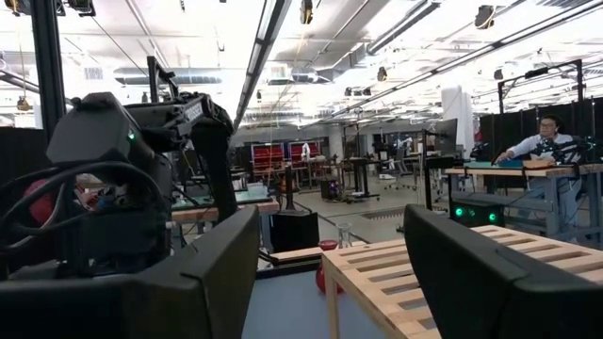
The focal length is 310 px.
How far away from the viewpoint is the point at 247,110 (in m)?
5.43

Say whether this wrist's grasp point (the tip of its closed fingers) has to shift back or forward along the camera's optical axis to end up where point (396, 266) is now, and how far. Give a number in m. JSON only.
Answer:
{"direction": "forward", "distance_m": 0.203}

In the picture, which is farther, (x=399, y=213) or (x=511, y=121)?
(x=399, y=213)

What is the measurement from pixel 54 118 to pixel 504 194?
3930 mm

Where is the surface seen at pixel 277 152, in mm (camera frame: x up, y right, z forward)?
(283, -407, 5452)

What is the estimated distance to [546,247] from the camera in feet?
1.07

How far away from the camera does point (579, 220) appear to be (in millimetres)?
3091

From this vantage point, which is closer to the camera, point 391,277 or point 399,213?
point 391,277

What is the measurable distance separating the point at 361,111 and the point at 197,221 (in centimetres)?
421.8

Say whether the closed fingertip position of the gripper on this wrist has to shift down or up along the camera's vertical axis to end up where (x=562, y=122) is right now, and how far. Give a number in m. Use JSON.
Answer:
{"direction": "up", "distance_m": 0.489}

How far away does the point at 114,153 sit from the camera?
0.26 m

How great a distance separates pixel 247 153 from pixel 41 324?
5.28 metres

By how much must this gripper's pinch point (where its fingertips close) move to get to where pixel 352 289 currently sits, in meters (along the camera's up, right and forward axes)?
(-0.095, 0.038, 0.175)

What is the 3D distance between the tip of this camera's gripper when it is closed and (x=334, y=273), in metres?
0.26

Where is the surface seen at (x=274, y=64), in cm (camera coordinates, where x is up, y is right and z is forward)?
(175.8, -43.7, 519.4)

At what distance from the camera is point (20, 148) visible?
3.09 m

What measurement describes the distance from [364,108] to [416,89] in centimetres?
95.0

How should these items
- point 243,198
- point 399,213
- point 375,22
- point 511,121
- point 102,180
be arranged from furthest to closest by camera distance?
point 399,213 > point 375,22 > point 511,121 > point 243,198 > point 102,180

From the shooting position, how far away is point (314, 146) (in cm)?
567.2

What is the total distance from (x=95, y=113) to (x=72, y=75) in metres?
5.14

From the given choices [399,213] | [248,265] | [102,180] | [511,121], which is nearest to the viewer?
[248,265]

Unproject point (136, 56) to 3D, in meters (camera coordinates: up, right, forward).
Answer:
(1.670, -2.449, 4.531)

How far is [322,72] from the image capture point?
531.7 centimetres

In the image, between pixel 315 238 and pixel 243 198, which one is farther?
pixel 315 238

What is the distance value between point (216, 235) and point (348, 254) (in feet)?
1.01

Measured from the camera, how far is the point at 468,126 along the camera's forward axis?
4324 millimetres

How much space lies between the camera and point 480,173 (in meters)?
3.32
